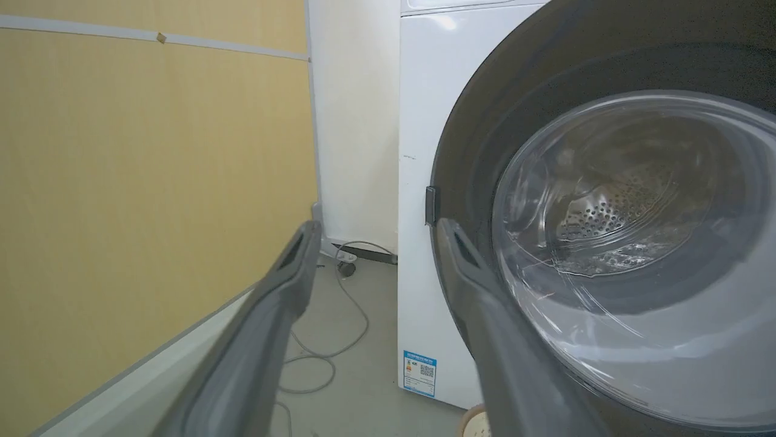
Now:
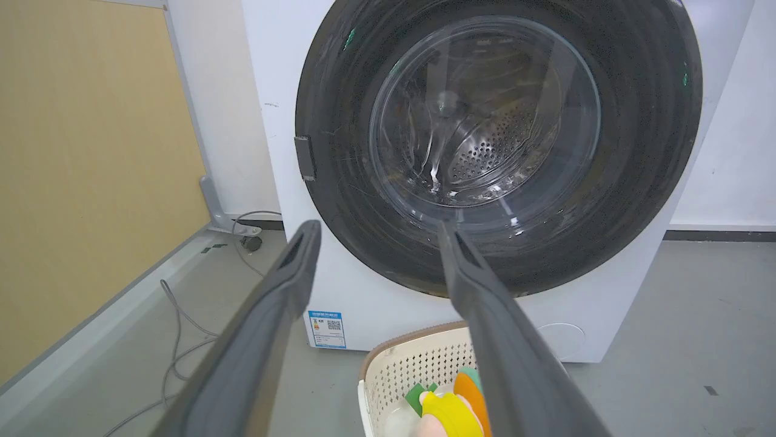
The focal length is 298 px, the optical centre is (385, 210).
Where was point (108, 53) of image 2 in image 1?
[263, 98]
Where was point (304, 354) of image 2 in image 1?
[390, 393]
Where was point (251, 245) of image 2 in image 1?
[346, 270]
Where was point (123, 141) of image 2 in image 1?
[263, 169]
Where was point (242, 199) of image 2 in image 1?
[344, 227]
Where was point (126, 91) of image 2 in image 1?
[271, 129]
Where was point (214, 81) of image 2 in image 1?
[337, 123]
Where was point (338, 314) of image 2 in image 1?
[433, 361]
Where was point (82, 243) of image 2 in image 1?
[220, 251]
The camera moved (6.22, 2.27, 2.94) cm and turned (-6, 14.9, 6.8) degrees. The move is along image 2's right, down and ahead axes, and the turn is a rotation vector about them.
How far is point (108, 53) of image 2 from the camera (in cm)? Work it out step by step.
In image 1: (263, 98)
Lens distortion: too large to triangulate
Depth by eye: about 68.4 cm
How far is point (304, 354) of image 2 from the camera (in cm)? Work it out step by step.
In image 1: (390, 393)
Lens distortion: small
With the camera's turn undone = (390, 393) rotated by (6, -14.9, -6.8) degrees = (333, 358)
Disparity in x = 333 - 304 = 29 px
Pixels from centre = 333 - 385 = -52 px
Depth = (focal length * move right - pixels from centre * move ahead) / disparity = (298 * 6.22 - (-52) * 2.94) / 29 = (1853.56 - (-152.88)) / 29 = 2006.44 / 29 = 69.2 cm
